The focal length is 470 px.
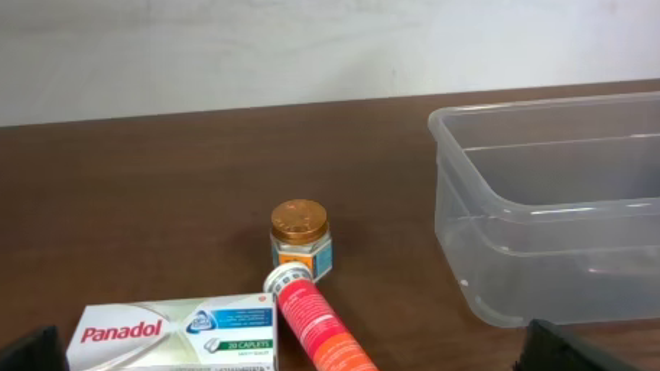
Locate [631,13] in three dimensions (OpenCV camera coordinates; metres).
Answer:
(0.376, -0.215, 0.610)

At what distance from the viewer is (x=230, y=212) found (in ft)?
1.368

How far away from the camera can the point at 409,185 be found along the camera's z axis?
1.479ft

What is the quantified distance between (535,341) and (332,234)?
0.298 meters

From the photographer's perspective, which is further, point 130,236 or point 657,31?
point 657,31

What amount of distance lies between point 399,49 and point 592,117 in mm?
292

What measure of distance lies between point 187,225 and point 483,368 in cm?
25.6

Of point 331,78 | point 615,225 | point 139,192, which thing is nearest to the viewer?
point 615,225

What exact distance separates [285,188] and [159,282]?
15.3cm

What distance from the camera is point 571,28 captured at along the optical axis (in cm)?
61.2

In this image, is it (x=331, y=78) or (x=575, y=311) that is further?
(x=331, y=78)

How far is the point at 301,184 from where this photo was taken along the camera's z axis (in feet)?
1.492

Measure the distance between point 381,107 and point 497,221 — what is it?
38.1 cm

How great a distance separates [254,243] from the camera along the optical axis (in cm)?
38.1

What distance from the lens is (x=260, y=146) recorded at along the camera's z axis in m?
0.525

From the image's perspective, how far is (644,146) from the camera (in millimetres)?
375

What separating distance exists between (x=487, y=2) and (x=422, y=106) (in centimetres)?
14.5

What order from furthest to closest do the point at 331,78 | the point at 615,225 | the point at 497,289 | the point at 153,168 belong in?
the point at 331,78 > the point at 153,168 > the point at 497,289 > the point at 615,225

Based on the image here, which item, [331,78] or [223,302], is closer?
[223,302]

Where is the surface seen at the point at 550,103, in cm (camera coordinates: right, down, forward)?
(16.0, -6.0, 35.3)

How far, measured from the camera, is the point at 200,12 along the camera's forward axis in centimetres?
55.2

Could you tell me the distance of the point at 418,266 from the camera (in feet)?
1.165

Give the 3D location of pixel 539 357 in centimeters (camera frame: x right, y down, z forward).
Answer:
(4.0, 3.3, 9.2)
